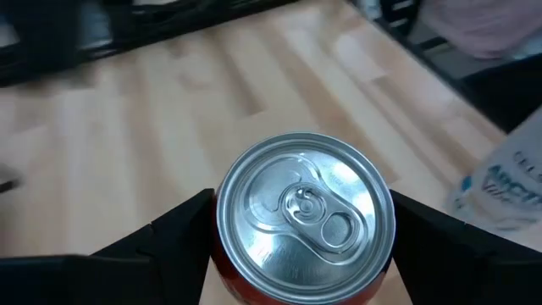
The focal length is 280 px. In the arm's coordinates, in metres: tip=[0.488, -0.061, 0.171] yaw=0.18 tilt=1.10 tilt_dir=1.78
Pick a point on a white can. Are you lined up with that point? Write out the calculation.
White can: at (495, 200)
Spot straight below the gripper: (298, 203)
Offset right in the picture: about 0.148 m
Offset up in the picture: about 0.051 m
Picture right, in the arm's axes = (cos(yaw), sin(yaw)) = (cos(0.18), sin(0.18)) = (0.984, 0.179)
Picture up, in the arm's axes = (-sin(yaw), cos(yaw)) = (-0.179, 0.984)
Move = offset right * picture right + offset up * picture up = 0.148 * (0.984, 0.179) + 0.051 * (-0.179, 0.984) = (0.137, 0.077) m
Goal = tip + move = (0.488, -0.061) + (0.137, 0.077) = (0.625, 0.016) m
Distance to move = sqrt(0.137^2 + 0.077^2) = 0.157 m
Lined up (within 0.02 m)? 0.157 >= 0.02, so no
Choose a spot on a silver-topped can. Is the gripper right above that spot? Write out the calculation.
Silver-topped can: at (306, 217)
Spot straight below the gripper: (298, 203)
Offset right in the picture: about 0.001 m
Offset up in the picture: about -0.016 m
Picture right, in the arm's axes = (cos(yaw), sin(yaw)) = (cos(0.18), sin(0.18)) = (0.984, 0.179)
Picture up, in the arm's axes = (-sin(yaw), cos(yaw)) = (-0.179, 0.984)
Move = offset right * picture right + offset up * picture up = 0.001 * (0.984, 0.179) + (-0.016) * (-0.179, 0.984) = (0.004, -0.016) m
Goal = tip + move = (0.488, -0.061) + (0.004, -0.016) = (0.492, -0.077) m
Distance to move = sqrt(0.004^2 + (-0.016)^2) = 0.016 m
Lined up (within 0.02 m)? 0.016 < 0.02, so yes
